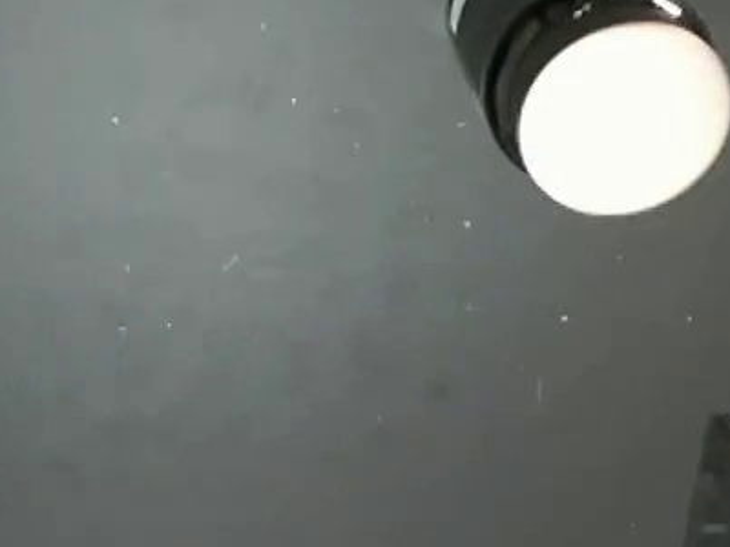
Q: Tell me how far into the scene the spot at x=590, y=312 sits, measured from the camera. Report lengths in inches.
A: roughly 21.5 in
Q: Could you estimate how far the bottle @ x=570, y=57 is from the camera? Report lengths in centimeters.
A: roughly 37.2 cm
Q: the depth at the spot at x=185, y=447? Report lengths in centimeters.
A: roughly 55.9 cm
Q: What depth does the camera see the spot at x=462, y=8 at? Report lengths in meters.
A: roughly 0.456 m
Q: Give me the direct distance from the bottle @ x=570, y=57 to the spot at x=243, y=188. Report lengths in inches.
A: roughly 6.7 in
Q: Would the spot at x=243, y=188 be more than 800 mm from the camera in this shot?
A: no
